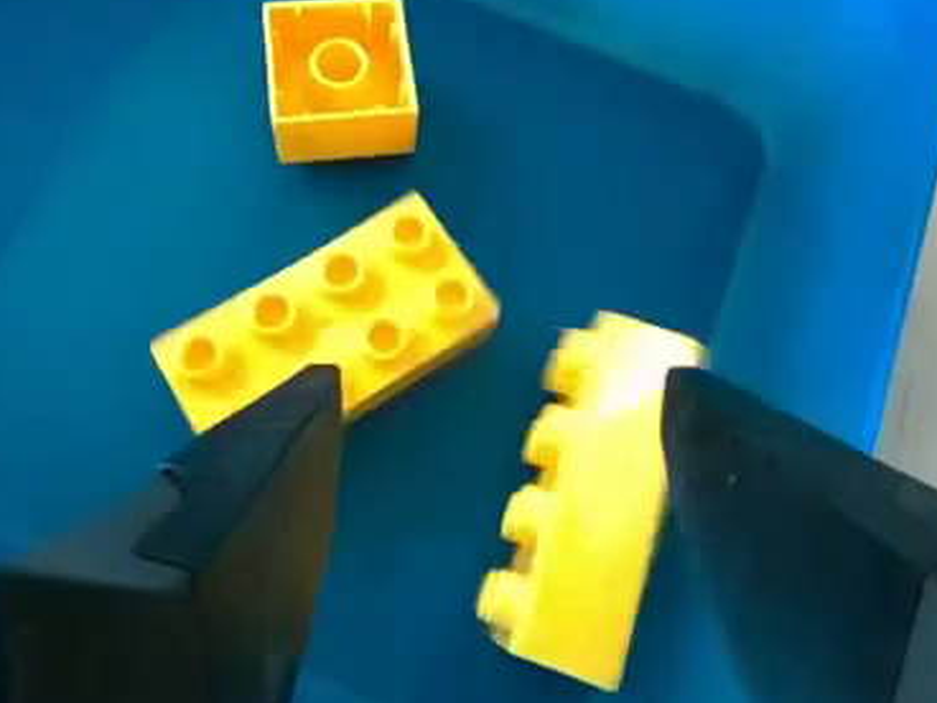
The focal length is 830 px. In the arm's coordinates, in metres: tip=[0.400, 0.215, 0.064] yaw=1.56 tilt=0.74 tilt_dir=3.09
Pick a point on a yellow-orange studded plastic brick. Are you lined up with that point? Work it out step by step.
Yellow-orange studded plastic brick: at (556, 604)
Where the gripper would land if lowered vertically: (477, 485)
Offset right in the picture ~ 0.011 m
Offset up in the picture ~ -0.024 m
Picture right, in the arm's axes = (cos(yaw), sin(yaw)) = (cos(1.56), sin(1.56)) = (0.011, 1.000)
Picture up, in the arm's axes = (-sin(yaw), cos(yaw)) = (-1.000, 0.011)
Move = offset right * picture right + offset up * picture up = 0.011 * (0.011, 1.000) + (-0.024) * (-1.000, 0.011) = (0.024, 0.011) m
New position = tip + move = (0.400, 0.215) + (0.024, 0.011) = (0.424, 0.226) m
Distance to move = sqrt(0.024**2 + 0.011**2) = 0.026 m
Lined up (within 0.02 m)? 0.026 >= 0.02, so no
